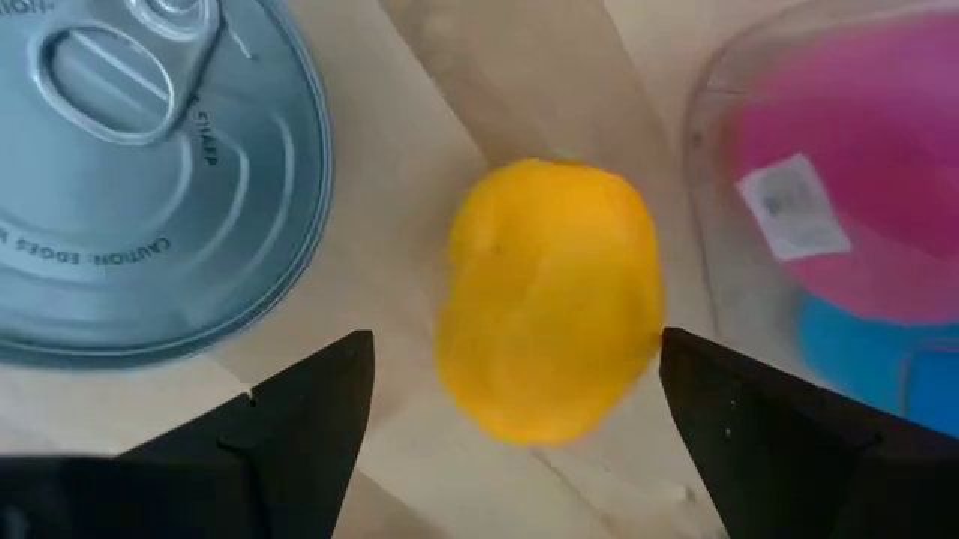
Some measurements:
In this image, how far are the gripper's fingertips from the yellow fruit located at (553,300) (m)?
About 0.018 meters from the yellow fruit located at (553,300).
For the tin can located at (143,178), what's the left/right correction for the gripper (m)?
0.070 meters to the left.
What's the left-right separation from the fingertips to the pink bottle located at (839,195) (m)?
It comes to 0.078 meters to the right.
In the direction the fingers point, how far is the pink bottle located at (839,195) ahead of the jaws (m)?
Still 0.020 meters.
